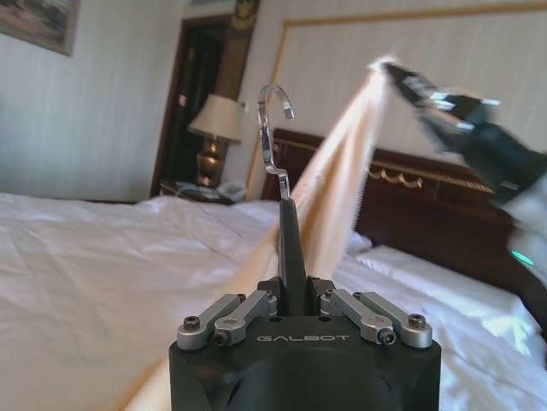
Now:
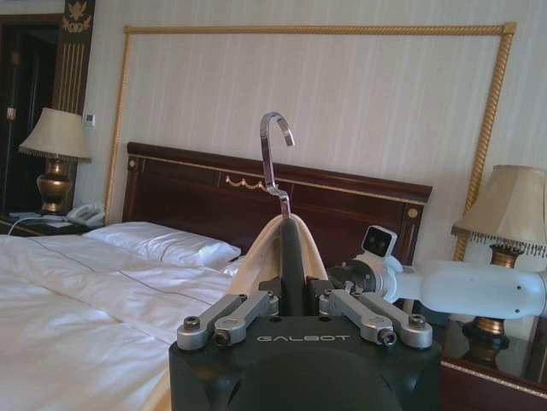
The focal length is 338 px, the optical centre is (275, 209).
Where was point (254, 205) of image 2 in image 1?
[392, 198]
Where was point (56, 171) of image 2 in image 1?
[213, 150]
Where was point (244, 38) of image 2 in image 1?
[403, 24]
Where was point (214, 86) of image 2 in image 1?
[364, 75]
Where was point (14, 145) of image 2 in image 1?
[182, 126]
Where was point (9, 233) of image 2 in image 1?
[177, 196]
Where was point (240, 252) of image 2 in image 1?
[371, 244]
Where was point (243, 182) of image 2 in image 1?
[383, 174]
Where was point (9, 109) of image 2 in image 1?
[181, 96]
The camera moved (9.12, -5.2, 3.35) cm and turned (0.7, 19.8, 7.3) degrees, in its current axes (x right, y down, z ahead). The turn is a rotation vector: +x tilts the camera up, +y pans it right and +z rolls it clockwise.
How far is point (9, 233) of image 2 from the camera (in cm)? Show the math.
Same point in image 1: (177, 196)
Lens distortion: small
Without the rotation = (177, 196) rotated by (-0.7, -19.8, -7.3) degrees = (29, 221)
Parallax in x = 29 - 9 = 20 px
Pixels from centre = 29 - 275 = -246 px
Depth = (focal length * move right - pixels from centre * move ahead) / parallax = (338 * 9.12 - (-246) * 3.35) / 20 = (3082.56 - (-824.1)) / 20 = 3906.66 / 20 = 195.3 cm
